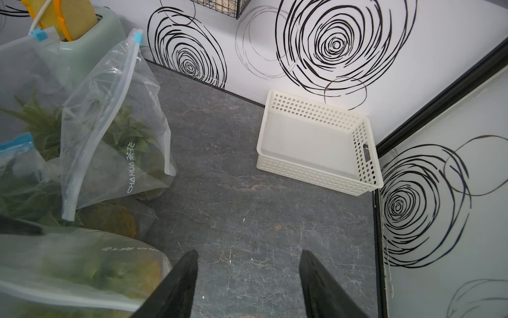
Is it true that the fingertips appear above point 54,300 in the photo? yes
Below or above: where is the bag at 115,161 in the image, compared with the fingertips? above
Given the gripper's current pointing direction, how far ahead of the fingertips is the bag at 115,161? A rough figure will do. 15 centimeters
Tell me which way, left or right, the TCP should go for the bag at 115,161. left
